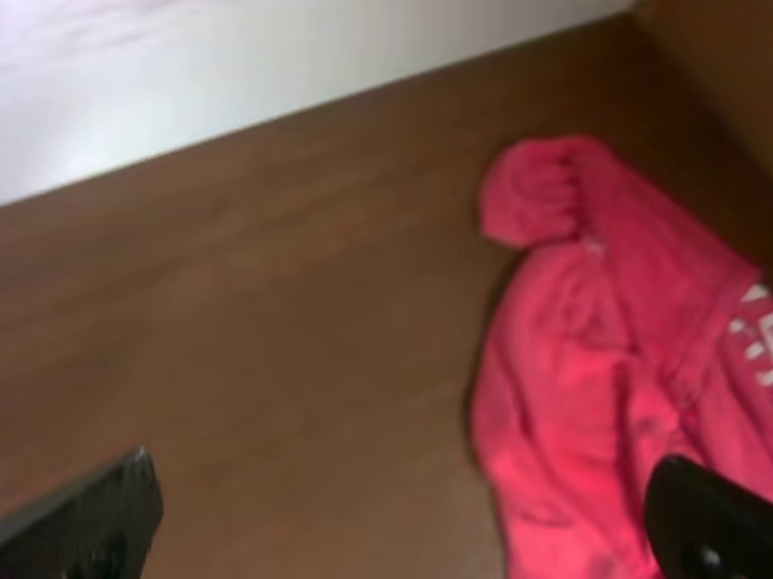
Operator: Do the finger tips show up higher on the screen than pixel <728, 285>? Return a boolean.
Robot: false
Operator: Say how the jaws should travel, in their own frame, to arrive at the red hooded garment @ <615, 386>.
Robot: right 162mm; down 163mm; forward 260mm
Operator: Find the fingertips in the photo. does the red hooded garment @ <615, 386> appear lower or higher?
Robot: higher
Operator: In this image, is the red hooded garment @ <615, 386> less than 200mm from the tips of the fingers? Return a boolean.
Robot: false
